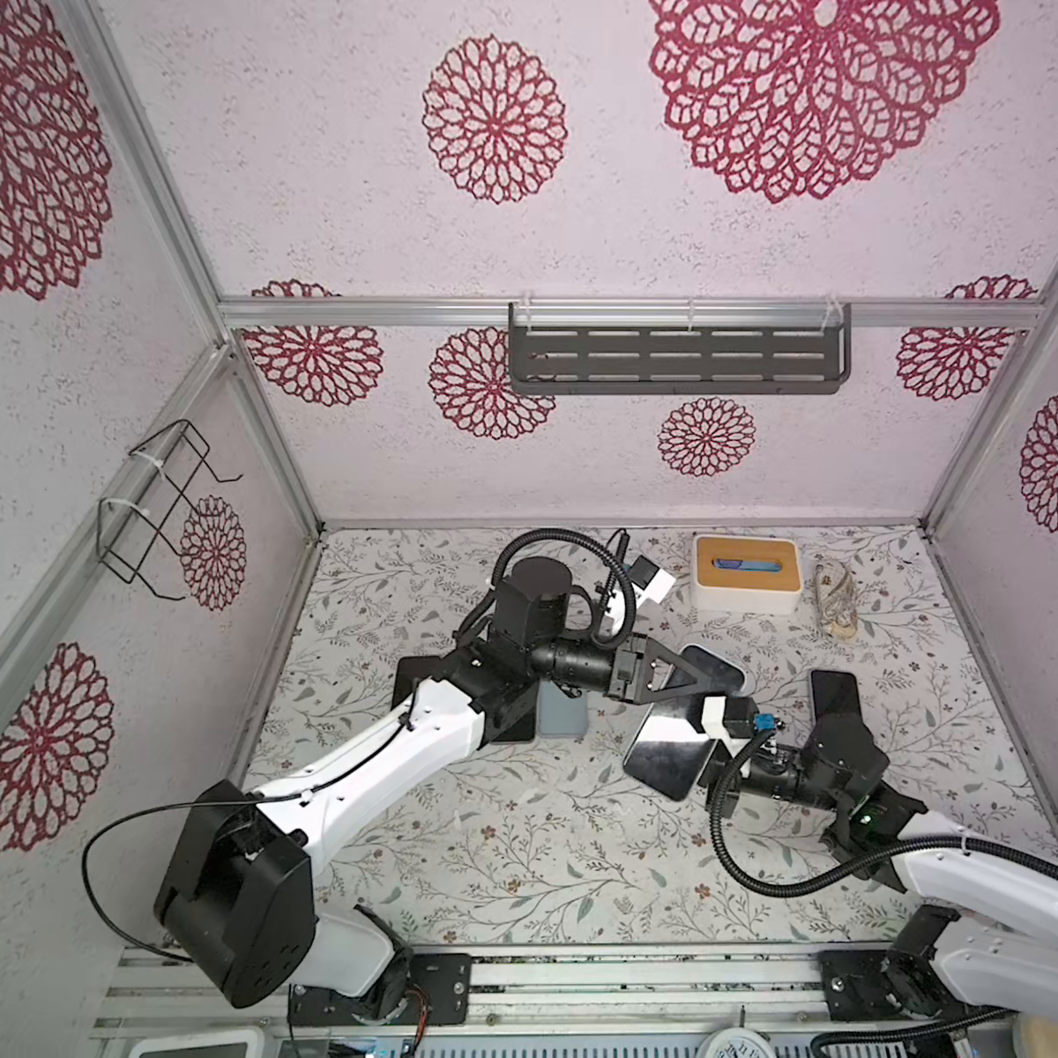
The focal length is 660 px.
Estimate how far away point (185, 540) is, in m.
0.905
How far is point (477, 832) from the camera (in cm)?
87.6
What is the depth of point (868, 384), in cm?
106.2
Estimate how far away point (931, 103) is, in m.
0.767
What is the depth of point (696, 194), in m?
0.841
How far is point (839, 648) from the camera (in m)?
1.064
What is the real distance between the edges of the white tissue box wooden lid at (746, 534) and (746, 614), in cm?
13.7
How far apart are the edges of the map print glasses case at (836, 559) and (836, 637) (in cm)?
14.7
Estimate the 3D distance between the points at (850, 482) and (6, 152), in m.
1.219
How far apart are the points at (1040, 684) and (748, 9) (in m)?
0.978
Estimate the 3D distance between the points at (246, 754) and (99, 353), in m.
0.559
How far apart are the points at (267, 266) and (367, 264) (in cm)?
13.7
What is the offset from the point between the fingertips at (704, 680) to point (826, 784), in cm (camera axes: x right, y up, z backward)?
10.6, -9.1, 4.8
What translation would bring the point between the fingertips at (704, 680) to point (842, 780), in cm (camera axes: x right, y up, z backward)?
11.7, -8.5, 5.8
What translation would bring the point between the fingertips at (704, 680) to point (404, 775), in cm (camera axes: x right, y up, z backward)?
-26.0, -5.3, 15.2
